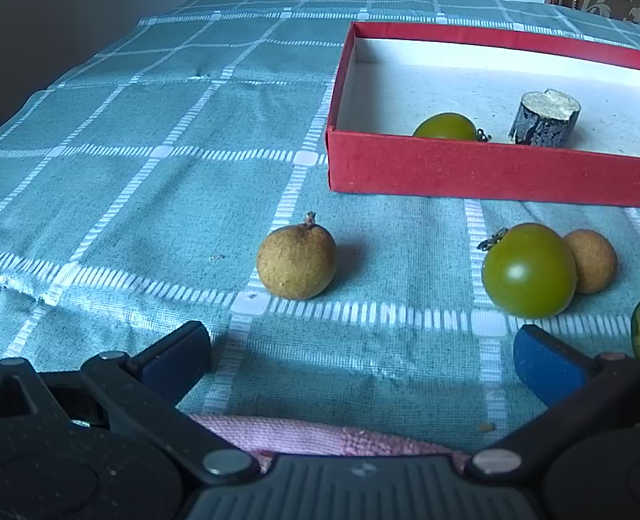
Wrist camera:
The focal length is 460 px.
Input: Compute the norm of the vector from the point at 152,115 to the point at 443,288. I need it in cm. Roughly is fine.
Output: 24 cm
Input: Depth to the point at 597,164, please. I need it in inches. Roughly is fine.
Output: 7 in
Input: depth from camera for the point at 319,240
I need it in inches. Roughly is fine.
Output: 7 in
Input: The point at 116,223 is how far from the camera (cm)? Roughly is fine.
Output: 21 cm
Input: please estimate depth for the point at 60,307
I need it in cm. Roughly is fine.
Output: 17 cm
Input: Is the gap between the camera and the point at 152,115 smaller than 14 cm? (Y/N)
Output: N
